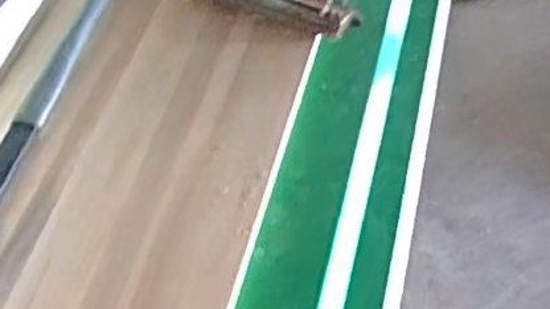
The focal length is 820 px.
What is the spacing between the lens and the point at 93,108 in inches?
32.39

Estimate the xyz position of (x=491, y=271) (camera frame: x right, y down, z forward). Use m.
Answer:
(0.420, 0.227, 1.613)

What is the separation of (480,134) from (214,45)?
1073 millimetres

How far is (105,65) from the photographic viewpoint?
2.805 feet

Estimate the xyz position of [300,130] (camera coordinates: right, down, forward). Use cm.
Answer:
(2.5, -2.4, 81.1)

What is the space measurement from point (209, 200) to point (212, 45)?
0.21 meters

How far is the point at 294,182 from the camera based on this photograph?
79.6 centimetres

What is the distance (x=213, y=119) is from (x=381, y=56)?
0.21 metres

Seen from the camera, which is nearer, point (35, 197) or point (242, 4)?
point (35, 197)

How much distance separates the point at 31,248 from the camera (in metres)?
0.74

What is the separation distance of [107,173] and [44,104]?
4.16 inches

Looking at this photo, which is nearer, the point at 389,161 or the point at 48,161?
the point at 48,161

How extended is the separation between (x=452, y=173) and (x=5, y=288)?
46.22 inches

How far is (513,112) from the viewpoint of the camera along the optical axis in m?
1.90

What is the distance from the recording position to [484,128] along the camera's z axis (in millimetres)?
1853

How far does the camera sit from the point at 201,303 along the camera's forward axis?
0.71 metres

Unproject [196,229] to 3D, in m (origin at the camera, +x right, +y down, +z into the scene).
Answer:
(-0.071, 0.067, 0.751)

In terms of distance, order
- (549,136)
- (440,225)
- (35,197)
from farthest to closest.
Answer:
(549,136) → (440,225) → (35,197)

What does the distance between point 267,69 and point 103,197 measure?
0.791ft

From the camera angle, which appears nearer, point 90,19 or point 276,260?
point 276,260

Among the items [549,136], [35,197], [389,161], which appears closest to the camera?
[35,197]

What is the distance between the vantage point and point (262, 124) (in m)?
0.82

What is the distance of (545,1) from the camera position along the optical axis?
86.14 inches
